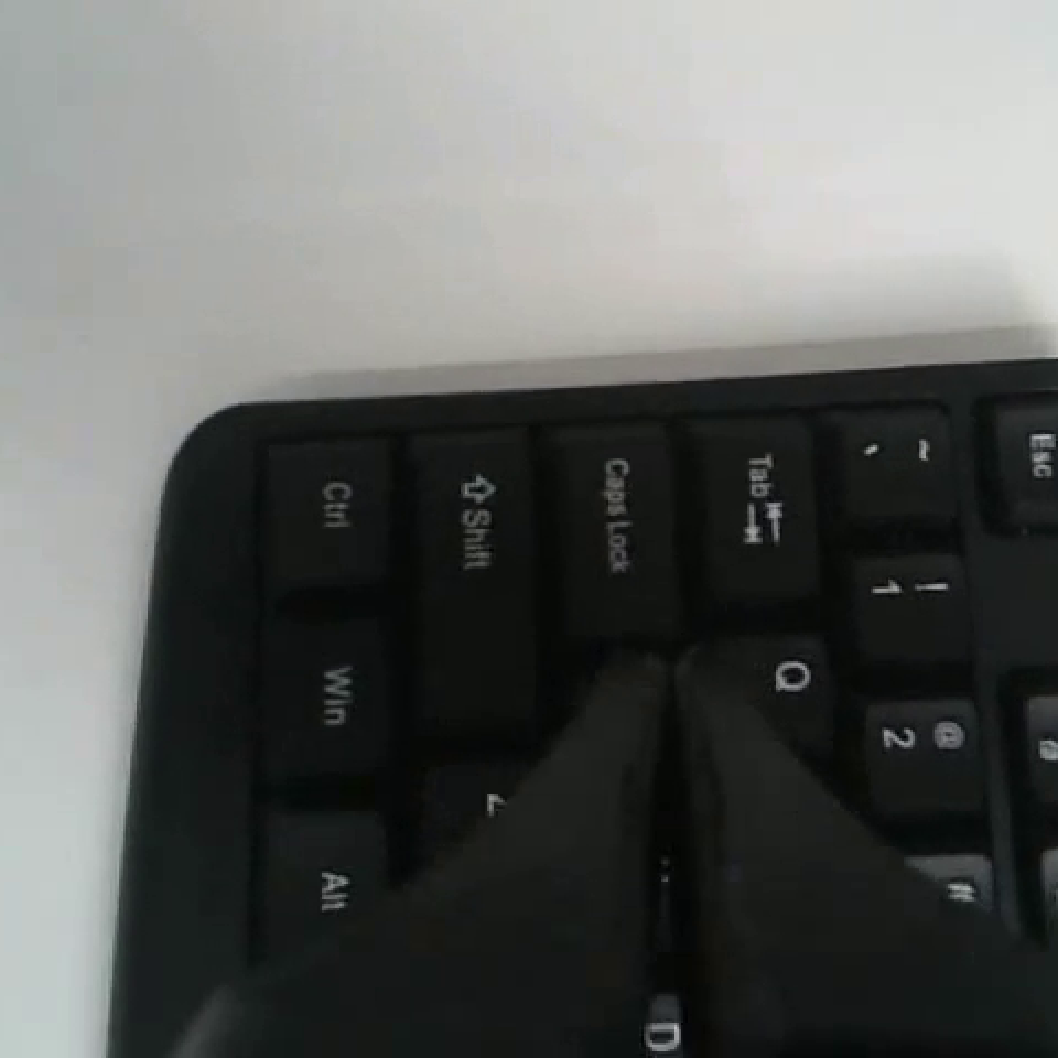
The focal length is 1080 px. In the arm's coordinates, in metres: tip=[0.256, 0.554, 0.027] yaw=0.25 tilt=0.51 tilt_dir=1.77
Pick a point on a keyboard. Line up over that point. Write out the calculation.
Keyboard: pixel (395, 578)
Where the gripper would land: (652, 757)
Error right in the image ≈ -0.035 m
Error up in the image ≈ 0.024 m
Image right, in the arm's axes = (cos(yaw), sin(yaw)) = (cos(0.25), sin(0.25)) = (0.969, 0.247)
Image up, in the arm's axes = (-sin(yaw), cos(yaw)) = (-0.247, 0.969)
Move = error right · image right + error up · image up = -0.035 · (0.969, 0.247) + 0.024 · (-0.247, 0.969) = (-0.040, 0.015) m
New position = tip + move = (0.256, 0.554) + (-0.040, 0.015) = (0.216, 0.569) m
Distance to move = √((-0.040)² + 0.015²) = 0.043 m
Lined up already (within 0.02 m)? 0.043 ≥ 0.02, so no
